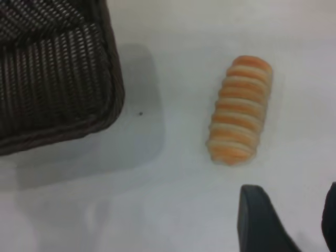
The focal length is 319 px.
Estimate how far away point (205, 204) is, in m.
0.40
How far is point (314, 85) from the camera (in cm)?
42.1
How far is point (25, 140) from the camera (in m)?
0.38
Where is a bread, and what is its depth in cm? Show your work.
Location: (241, 110)
Opposite edges: (226, 163), (255, 57)
Size in pixels = √((255 - 226)² + (163 - 57)²) = 110 px
True size ≈ 14.3 cm
Distance = focal length · true size / size in pixels = 319 · 14.3 / 110 = 41.5 cm
